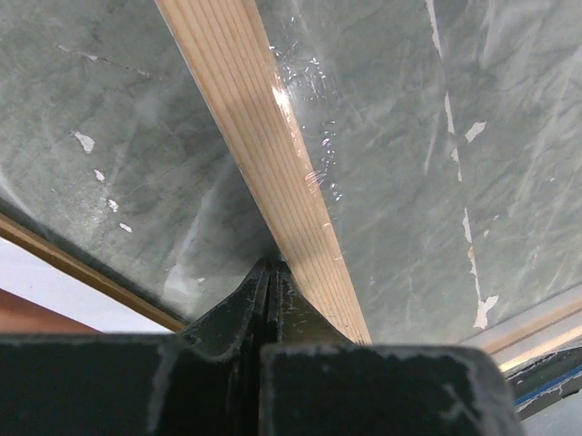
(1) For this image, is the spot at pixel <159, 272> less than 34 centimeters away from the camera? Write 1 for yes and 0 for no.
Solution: 1
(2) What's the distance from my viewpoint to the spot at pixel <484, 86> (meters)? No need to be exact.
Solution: I'd say 0.13 meters.
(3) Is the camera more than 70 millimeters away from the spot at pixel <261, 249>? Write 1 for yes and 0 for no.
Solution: 1
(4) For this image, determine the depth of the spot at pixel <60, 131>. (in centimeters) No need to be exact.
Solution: 10 centimeters from the camera.
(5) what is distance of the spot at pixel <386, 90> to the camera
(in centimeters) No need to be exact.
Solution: It's roughly 12 centimeters from the lens.
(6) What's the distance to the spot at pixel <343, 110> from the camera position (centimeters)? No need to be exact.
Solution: Its depth is about 12 centimeters.
